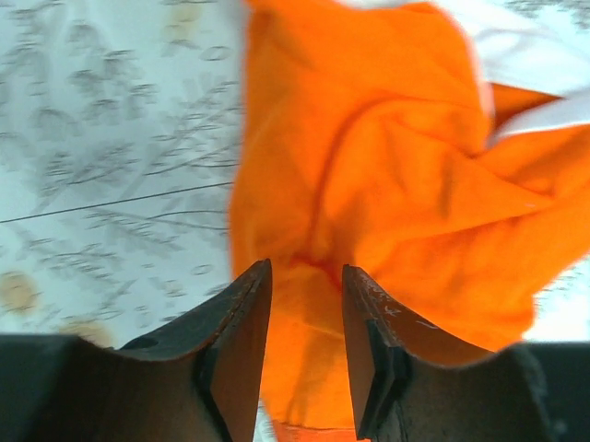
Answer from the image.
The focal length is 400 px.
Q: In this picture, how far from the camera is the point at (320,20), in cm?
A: 12
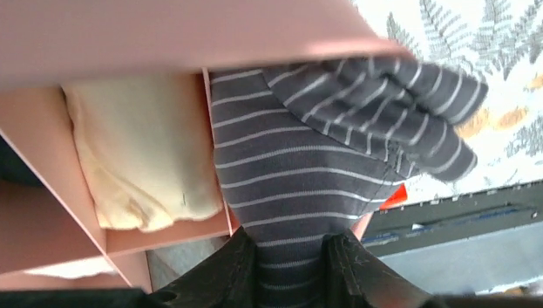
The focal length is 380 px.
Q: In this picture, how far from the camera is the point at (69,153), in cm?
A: 15
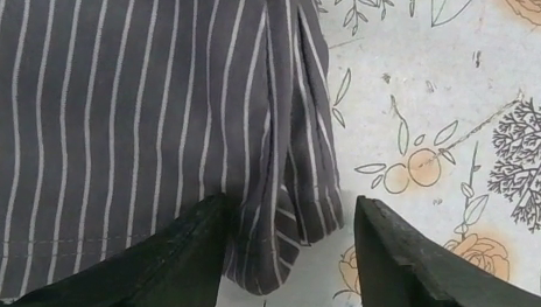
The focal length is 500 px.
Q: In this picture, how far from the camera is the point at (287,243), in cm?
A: 16
